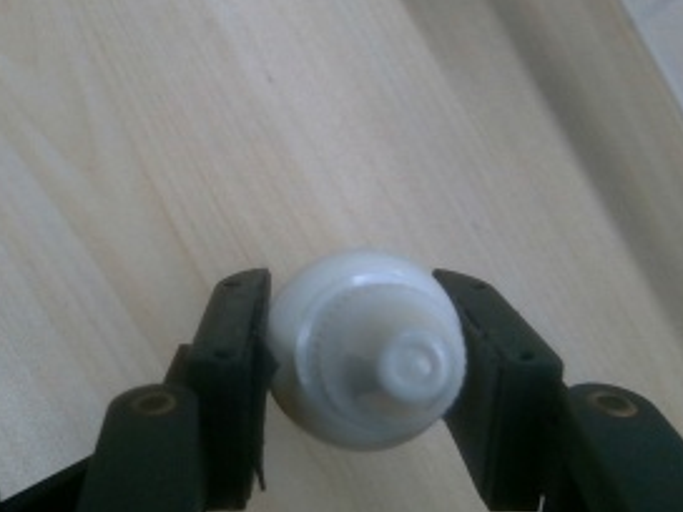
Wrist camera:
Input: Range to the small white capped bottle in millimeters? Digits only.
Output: 73
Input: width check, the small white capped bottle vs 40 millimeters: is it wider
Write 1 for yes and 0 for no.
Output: 0
